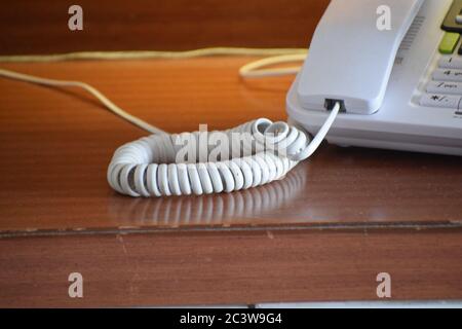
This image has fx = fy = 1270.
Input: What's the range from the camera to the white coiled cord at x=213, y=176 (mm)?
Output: approximately 928 mm
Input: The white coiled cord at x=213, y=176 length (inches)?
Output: approximately 6.3 in
